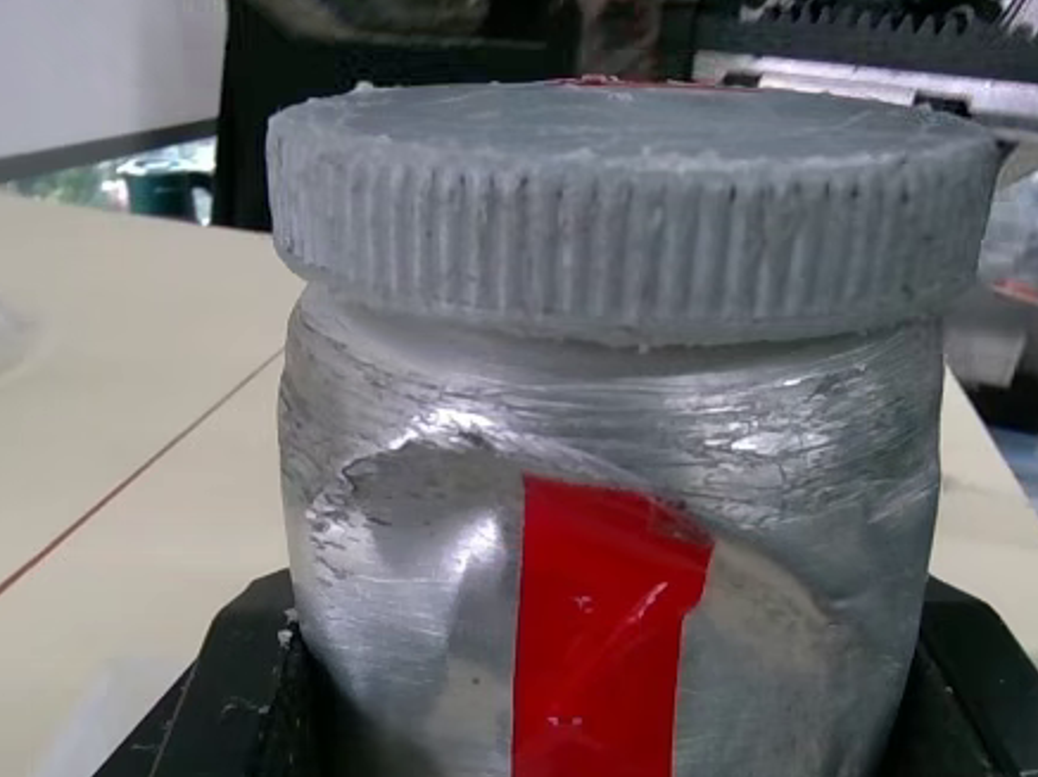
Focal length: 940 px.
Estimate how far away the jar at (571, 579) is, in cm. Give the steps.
Actual size ≈ 4.6 cm
Opposite edges: (293, 579), (925, 579)
Apparent size = 925 - 293 = 632 px
Depth = focal length · actual size / apparent size = 940 · 4.6 / 632 = 6.8 cm
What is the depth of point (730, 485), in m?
0.058
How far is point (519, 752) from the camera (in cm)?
6.4
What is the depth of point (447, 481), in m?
0.060
